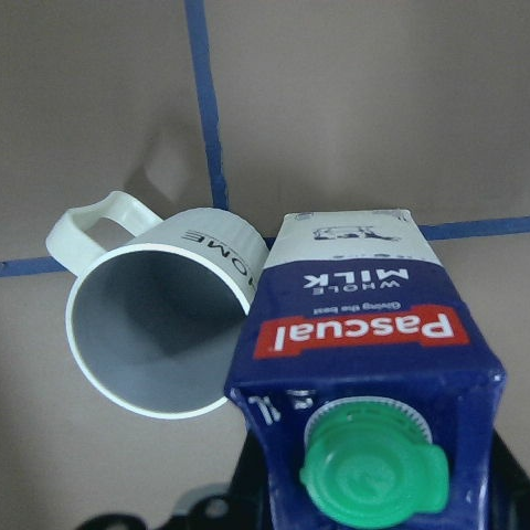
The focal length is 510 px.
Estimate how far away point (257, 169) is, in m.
0.29
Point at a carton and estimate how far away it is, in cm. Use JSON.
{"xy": [367, 380], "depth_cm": 11.5}
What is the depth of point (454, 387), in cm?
11.6
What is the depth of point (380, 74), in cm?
27.9
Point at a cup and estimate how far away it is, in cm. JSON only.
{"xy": [158, 306], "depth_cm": 30.2}
